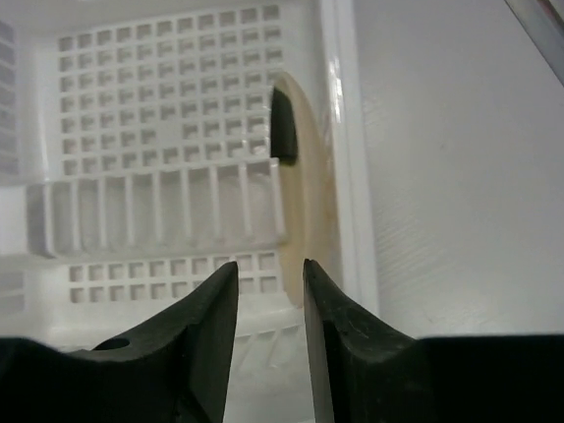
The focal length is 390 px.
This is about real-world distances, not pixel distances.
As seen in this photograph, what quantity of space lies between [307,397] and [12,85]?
1.193ft

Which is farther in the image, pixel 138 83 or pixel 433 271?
pixel 138 83

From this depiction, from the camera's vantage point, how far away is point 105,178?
0.363 m

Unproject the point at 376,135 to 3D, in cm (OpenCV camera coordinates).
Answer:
(8.2, -6.6, 33.7)

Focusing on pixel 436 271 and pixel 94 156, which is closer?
pixel 436 271

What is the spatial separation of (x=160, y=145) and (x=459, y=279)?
11.31 inches

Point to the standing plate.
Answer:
[310,198]

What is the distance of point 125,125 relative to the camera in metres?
0.366

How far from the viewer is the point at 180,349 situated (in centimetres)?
7.2

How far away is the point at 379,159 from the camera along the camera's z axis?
0.334m

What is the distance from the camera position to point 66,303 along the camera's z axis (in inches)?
14.05

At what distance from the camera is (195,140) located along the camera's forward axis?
1.162 feet

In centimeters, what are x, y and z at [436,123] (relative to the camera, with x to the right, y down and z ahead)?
(13.2, -7.5, 33.1)

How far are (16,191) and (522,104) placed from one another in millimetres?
429

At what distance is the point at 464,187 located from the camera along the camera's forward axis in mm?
325

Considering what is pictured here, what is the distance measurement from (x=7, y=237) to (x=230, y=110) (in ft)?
0.697

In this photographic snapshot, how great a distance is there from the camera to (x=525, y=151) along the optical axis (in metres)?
0.322

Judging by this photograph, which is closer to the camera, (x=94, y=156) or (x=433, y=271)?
(x=433, y=271)
